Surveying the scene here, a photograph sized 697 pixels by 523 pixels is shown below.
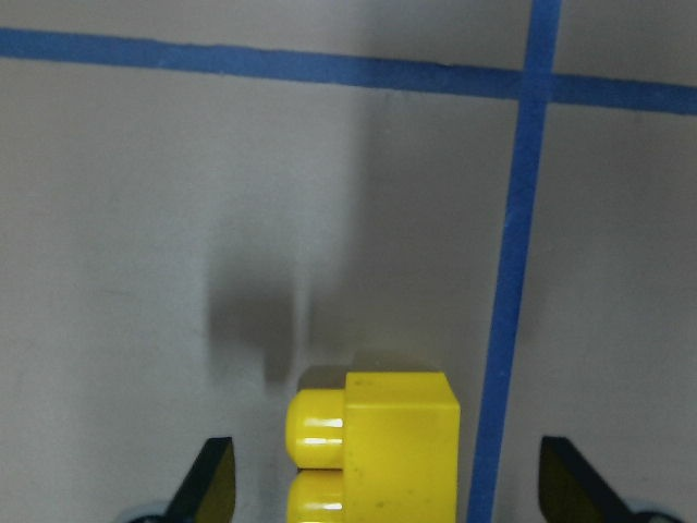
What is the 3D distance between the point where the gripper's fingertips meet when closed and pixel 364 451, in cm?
1.1

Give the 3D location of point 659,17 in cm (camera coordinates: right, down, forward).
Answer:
(10.7, -8.5, 17.4)

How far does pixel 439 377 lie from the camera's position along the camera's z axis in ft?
0.61

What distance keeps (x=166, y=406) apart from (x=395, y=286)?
0.10m

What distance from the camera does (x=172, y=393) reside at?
0.19m

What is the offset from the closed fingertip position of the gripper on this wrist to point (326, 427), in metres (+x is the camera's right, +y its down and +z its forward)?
(-0.021, -0.002, 0.012)

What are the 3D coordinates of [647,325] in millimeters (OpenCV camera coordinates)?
(111, 23, 190)

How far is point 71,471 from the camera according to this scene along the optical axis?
0.645ft

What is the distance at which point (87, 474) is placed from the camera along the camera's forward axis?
0.646 feet

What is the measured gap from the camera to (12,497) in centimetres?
19.8

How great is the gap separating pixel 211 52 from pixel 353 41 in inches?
1.93

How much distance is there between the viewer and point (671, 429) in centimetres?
19.6

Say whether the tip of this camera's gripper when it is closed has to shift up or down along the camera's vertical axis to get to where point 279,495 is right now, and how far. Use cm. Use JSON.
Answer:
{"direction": "down", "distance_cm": 3.4}

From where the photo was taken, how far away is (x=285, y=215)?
18.3 cm

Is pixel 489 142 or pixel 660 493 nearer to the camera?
pixel 489 142

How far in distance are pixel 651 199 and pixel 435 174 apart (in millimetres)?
80

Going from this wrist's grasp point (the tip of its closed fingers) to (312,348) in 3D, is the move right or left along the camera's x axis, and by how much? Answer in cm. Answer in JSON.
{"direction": "left", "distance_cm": 2.7}

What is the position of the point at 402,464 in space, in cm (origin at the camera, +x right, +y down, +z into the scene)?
(1.7, 6.6, 16.6)

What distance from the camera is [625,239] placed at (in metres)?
0.18

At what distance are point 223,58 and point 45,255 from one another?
0.317ft

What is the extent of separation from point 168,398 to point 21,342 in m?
0.06

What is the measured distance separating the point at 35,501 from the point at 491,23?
0.815 feet

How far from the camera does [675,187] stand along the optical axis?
182 mm

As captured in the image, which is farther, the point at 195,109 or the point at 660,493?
the point at 660,493
